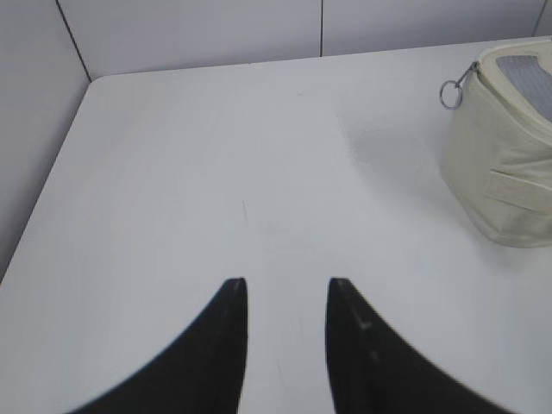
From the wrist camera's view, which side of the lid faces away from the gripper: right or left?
right
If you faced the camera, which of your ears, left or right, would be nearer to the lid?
left
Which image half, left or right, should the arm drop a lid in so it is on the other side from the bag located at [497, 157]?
left
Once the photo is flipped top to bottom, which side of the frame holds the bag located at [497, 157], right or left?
right
